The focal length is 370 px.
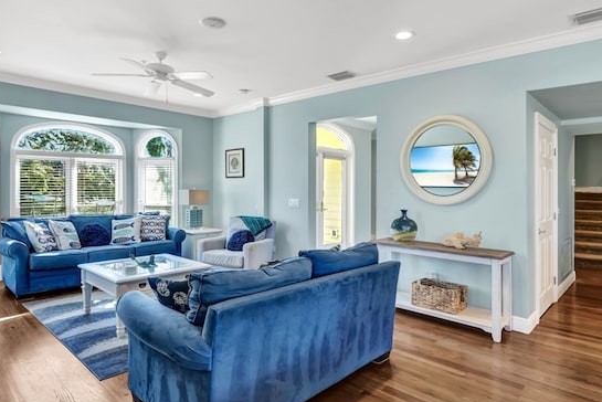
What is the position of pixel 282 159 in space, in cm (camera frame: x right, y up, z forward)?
(-29, 63, 566)

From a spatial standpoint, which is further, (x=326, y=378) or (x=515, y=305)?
(x=515, y=305)

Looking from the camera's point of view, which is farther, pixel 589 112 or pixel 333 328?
pixel 589 112

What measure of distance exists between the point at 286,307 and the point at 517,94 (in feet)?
9.85

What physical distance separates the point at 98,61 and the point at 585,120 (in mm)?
5833

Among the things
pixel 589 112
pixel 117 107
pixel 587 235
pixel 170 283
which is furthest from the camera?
pixel 587 235

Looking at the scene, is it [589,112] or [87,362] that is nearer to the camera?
[87,362]

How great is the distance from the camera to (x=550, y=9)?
9.25ft

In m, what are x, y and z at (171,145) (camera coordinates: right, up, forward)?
(-2.30, 0.99, 6.54)

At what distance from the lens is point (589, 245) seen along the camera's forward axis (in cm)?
676

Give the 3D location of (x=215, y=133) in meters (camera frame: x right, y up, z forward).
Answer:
(-1.56, 1.25, 6.76)

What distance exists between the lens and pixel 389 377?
8.91 ft

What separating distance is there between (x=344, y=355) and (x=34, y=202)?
527cm

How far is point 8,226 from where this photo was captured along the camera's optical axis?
460 cm

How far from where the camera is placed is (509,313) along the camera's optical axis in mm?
3536

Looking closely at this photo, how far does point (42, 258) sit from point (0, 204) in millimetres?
1487

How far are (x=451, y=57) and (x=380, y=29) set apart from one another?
1077 mm

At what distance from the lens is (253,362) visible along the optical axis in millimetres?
1936

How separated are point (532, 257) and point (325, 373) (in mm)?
2488

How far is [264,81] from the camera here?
4772 millimetres

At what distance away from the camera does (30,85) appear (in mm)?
4662

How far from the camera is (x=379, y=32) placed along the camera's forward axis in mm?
3245

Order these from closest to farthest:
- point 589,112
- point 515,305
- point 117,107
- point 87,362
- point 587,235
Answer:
point 87,362 → point 515,305 → point 589,112 → point 117,107 → point 587,235
